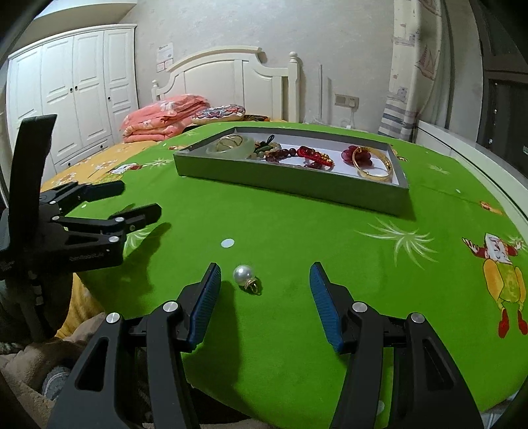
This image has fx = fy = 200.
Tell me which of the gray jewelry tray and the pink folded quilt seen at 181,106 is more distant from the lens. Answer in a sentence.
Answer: As for the gray jewelry tray and the pink folded quilt seen at 181,106, the farther away is the pink folded quilt.
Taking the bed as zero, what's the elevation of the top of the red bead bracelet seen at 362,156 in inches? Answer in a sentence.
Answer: Measured up from the bed, the highest point of the red bead bracelet seen at 362,156 is at 1.1 in.
